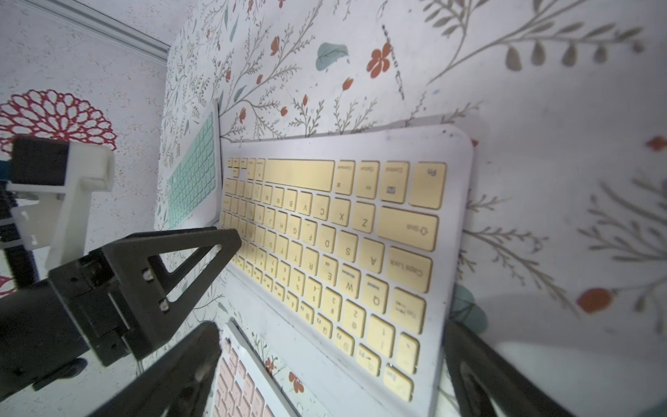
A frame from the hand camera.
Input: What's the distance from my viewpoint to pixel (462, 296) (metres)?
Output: 0.097 m
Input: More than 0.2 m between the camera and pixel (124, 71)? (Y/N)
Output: Y
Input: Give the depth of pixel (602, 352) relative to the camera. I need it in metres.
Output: 0.070 m
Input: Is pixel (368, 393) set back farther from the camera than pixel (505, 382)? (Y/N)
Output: Y
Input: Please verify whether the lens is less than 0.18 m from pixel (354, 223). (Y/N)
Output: Y
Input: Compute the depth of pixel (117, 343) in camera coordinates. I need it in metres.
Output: 0.138 m
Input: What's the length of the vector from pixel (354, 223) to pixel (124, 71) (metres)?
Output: 0.734 m
